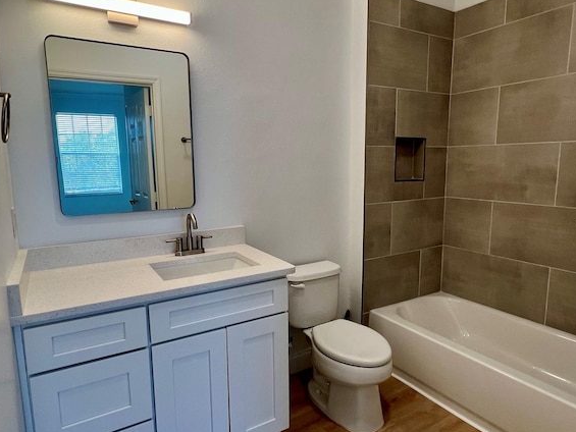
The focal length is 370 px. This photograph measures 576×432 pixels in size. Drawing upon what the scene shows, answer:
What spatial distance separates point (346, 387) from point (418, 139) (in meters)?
1.66

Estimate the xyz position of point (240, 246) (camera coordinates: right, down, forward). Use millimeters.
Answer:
(-260, 165, 2039)

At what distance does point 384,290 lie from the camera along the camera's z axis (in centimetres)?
256

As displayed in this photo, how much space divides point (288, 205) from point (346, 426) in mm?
1239

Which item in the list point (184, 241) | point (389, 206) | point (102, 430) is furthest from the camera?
point (389, 206)

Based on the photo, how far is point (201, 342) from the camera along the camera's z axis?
1484mm

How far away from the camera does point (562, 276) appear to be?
2150mm

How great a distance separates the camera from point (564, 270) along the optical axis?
84.1 inches

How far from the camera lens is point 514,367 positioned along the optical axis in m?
2.23

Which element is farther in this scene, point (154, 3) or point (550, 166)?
point (550, 166)

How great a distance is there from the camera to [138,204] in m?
1.80

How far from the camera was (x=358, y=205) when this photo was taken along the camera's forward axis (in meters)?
2.44

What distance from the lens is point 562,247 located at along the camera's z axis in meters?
2.13

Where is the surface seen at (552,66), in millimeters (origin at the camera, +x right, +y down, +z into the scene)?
(1478, -835, 2110)

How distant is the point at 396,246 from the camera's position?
2.57m

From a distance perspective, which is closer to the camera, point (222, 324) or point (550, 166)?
point (222, 324)

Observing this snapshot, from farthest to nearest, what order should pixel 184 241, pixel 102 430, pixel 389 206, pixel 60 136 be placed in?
1. pixel 389 206
2. pixel 184 241
3. pixel 60 136
4. pixel 102 430

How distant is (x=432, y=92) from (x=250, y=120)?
1.34 metres

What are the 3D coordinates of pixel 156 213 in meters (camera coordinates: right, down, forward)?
(-0.65, -0.01, 1.86)

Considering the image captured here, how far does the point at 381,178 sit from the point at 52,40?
1872mm

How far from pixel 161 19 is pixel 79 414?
1.65m

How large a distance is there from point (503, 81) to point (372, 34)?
2.85ft
